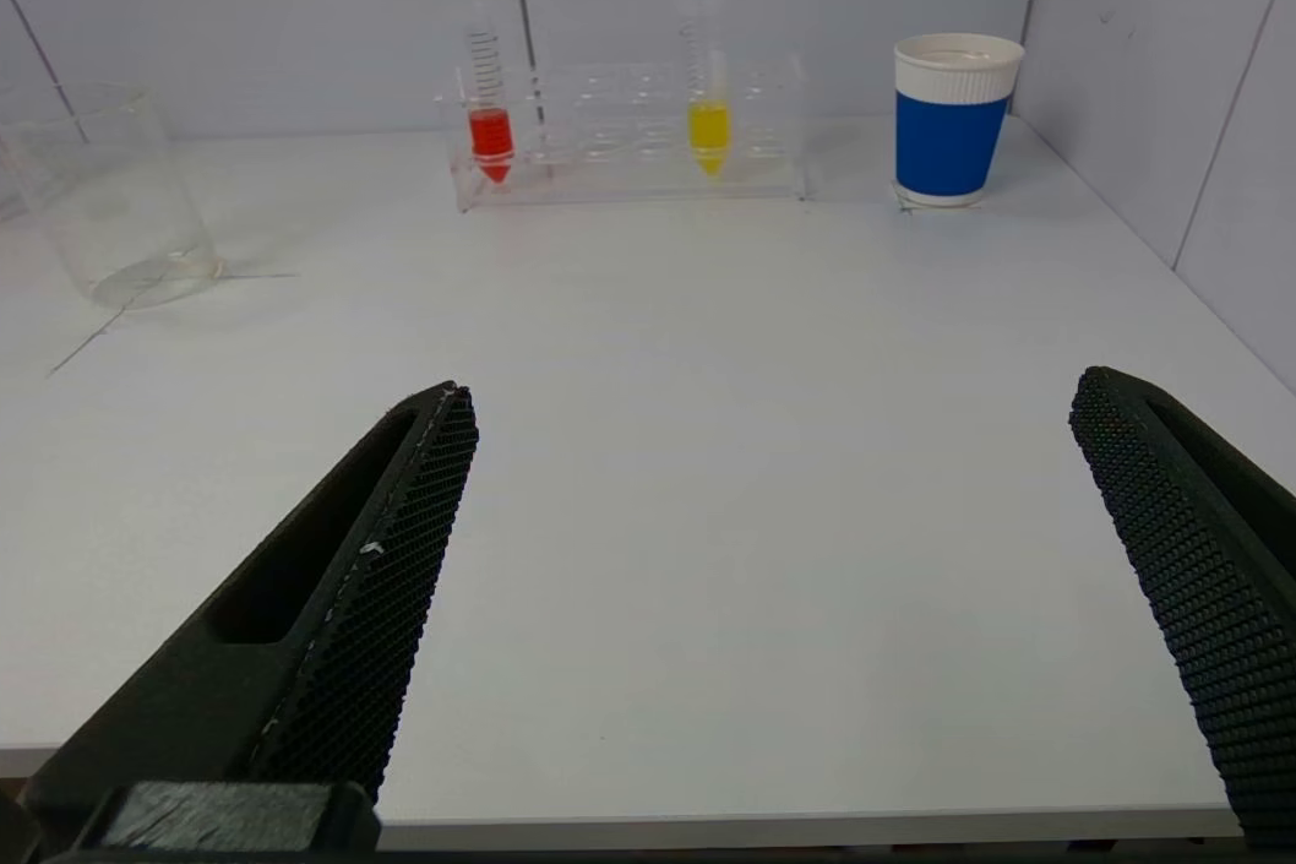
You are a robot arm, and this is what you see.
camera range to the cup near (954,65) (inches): 18
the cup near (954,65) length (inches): 4
